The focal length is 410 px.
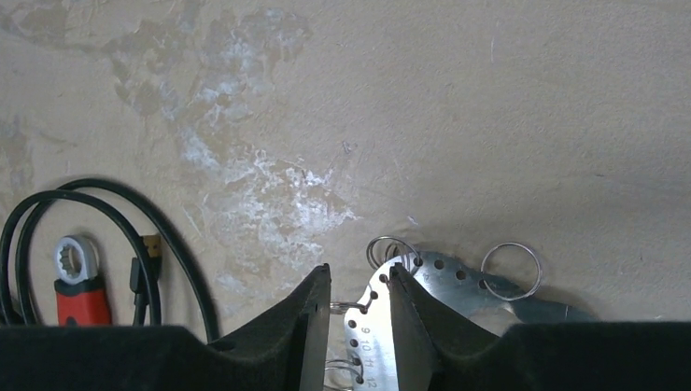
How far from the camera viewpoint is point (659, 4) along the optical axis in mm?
133

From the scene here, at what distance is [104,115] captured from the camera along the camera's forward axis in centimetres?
24.2

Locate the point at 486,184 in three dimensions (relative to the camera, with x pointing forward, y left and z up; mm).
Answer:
(162, -58, 5)

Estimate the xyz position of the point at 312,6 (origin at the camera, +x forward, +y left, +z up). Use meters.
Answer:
(0.183, 0.015, 0.085)

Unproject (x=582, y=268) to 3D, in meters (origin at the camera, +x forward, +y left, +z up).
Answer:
(0.152, -0.092, -0.028)

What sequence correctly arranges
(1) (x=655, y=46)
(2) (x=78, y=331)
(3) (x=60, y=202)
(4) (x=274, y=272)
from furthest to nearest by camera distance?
(3) (x=60, y=202)
(4) (x=274, y=272)
(1) (x=655, y=46)
(2) (x=78, y=331)

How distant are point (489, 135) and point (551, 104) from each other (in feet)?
0.082

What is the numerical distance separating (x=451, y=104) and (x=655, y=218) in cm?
8.6

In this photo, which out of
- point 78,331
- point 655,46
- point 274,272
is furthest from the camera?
point 274,272

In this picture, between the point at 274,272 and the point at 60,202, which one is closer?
the point at 274,272

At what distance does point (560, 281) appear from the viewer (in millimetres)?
155

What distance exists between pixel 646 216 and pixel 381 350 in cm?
12.2

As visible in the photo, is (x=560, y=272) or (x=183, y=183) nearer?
(x=560, y=272)

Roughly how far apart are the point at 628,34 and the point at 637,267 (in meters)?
0.085

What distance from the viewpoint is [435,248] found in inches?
6.83

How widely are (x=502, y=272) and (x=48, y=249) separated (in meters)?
0.286

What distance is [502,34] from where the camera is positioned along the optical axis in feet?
0.503

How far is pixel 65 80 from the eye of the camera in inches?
9.90

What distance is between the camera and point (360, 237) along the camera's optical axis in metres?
0.187

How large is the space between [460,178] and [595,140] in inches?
2.02

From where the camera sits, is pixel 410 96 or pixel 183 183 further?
pixel 183 183

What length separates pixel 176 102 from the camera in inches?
8.65

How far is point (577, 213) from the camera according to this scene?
150 mm
